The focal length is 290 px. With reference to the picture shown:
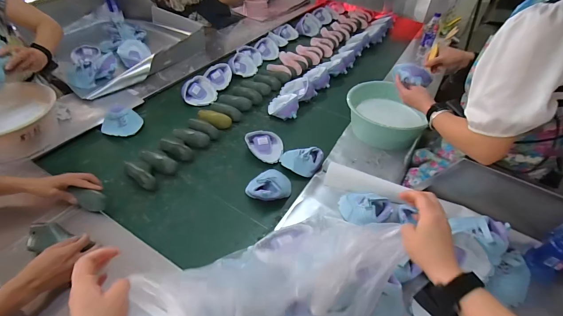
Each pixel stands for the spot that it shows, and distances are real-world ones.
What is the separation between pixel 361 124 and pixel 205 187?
1.893 ft

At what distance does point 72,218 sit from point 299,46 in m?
1.285

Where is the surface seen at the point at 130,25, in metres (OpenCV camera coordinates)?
(-0.813, -0.713, 1.555)

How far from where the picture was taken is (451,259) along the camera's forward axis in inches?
15.10

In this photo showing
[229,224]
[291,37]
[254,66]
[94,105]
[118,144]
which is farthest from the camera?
[291,37]

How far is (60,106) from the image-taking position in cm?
109.9

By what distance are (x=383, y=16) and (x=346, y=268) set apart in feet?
7.141

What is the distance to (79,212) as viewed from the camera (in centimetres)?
78.5

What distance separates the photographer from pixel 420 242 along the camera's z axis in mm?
394

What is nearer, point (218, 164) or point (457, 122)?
point (457, 122)

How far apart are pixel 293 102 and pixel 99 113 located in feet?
2.537

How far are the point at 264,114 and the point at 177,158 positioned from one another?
0.388 metres

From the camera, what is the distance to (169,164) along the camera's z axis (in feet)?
3.036

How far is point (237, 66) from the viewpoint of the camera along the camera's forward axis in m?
1.395

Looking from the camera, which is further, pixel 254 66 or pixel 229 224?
pixel 254 66

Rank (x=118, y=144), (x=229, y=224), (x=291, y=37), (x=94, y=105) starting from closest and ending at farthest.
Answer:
(x=229, y=224) < (x=118, y=144) < (x=94, y=105) < (x=291, y=37)

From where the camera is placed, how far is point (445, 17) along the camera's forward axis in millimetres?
1827

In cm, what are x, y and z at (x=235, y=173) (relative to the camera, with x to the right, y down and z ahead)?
(-15.2, 5.0, 95.3)

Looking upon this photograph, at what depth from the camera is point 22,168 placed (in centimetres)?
88.9

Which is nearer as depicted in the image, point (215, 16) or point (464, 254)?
point (464, 254)

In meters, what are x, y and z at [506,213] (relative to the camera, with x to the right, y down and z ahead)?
(0.590, 0.146, 0.761)

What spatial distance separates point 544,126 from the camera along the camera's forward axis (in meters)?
0.646

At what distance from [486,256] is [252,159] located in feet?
2.291
